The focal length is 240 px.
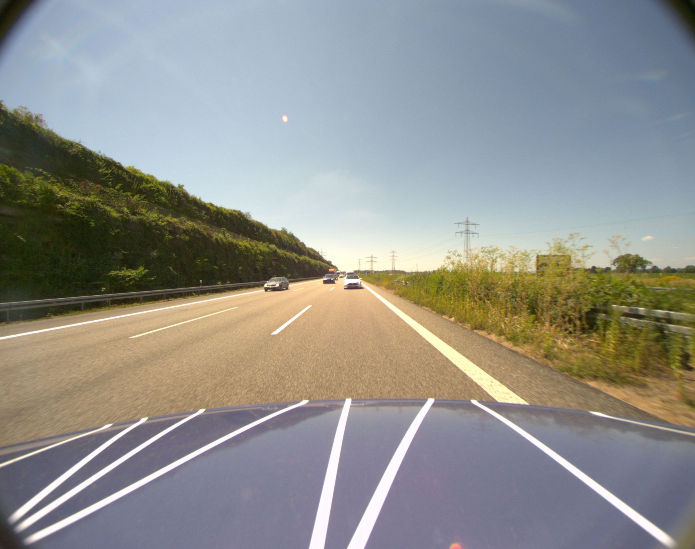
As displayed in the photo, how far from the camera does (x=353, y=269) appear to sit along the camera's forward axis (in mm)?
60513

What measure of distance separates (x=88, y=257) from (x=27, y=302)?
4.55 metres

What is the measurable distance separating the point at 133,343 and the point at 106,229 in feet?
52.3

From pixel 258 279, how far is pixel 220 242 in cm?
1104

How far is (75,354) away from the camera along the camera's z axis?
5.62 metres

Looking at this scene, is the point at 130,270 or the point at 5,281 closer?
the point at 5,281

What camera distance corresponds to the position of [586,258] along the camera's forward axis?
4.29 metres

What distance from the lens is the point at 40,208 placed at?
43.3ft

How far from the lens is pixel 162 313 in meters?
11.8

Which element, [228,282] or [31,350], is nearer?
[31,350]

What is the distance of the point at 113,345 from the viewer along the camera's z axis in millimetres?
6312

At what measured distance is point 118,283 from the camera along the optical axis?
16074 millimetres

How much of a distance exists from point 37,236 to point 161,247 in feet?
28.0

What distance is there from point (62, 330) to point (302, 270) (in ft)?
225

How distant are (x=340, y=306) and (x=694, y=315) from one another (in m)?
10.4

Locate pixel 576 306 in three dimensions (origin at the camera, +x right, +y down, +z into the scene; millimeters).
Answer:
(4209, 537, 4504)

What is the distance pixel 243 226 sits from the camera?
52.7 m

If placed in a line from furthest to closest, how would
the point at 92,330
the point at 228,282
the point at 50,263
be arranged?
the point at 228,282 > the point at 50,263 > the point at 92,330

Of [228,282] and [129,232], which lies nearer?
[129,232]

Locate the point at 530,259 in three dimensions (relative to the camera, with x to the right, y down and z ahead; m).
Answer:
(4.33, -0.42, 5.81)

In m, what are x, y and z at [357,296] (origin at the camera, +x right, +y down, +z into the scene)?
(0.60, 1.36, 16.92)

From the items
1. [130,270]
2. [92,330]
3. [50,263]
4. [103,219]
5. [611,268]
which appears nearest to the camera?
[611,268]

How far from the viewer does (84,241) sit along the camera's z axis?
15.2m
